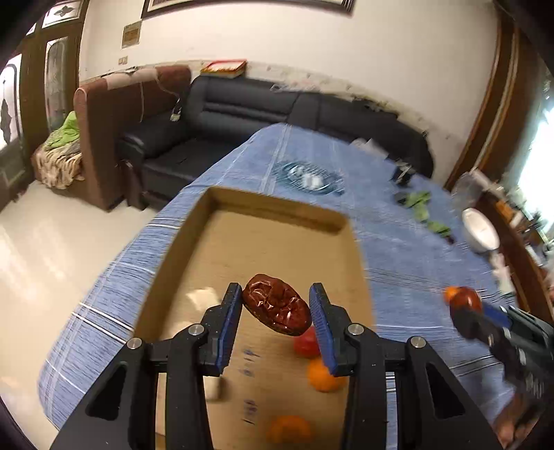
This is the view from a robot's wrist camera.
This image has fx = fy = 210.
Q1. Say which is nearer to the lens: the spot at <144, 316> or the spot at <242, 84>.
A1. spot at <144, 316>

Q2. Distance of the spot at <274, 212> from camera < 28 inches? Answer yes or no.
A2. Yes

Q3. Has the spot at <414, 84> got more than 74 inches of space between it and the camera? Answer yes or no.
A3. No

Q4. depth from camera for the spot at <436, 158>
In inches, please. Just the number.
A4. 50.4

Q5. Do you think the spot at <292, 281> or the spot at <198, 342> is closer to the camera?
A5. spot at <198, 342>

